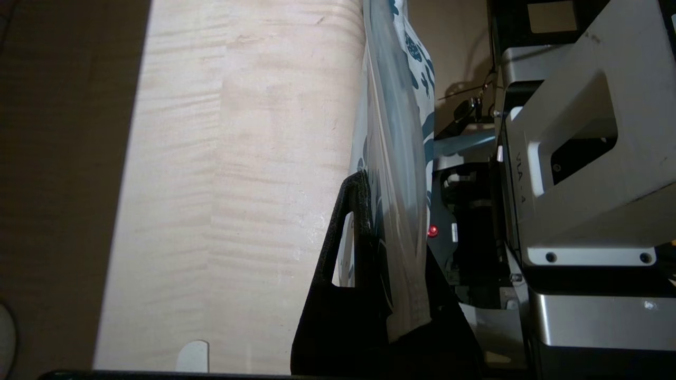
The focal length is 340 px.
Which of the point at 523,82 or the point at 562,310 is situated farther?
the point at 523,82

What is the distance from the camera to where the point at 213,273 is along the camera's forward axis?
0.263 m

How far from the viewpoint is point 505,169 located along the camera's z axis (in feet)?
1.456

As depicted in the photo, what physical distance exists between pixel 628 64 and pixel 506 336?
0.637 metres

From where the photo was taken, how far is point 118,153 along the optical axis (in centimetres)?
29.8

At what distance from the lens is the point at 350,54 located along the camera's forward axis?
31.1 cm

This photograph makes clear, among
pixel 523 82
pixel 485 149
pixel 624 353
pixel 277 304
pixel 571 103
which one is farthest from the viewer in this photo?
pixel 485 149

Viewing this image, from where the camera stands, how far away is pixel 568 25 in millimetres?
462

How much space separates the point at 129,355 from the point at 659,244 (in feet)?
1.649

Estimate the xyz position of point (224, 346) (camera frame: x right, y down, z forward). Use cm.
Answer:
(-8.3, 11.1, 24.8)

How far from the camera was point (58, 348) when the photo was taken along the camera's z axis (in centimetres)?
25.6

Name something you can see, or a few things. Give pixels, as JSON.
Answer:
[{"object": "bag", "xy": [396, 158]}]

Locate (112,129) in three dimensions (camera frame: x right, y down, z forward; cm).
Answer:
(-20.3, -5.9, 30.5)

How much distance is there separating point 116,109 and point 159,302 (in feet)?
0.591

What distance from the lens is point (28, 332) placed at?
0.261m

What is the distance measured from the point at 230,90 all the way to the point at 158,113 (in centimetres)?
6.8

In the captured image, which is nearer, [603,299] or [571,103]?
[571,103]

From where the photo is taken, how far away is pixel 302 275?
260 millimetres
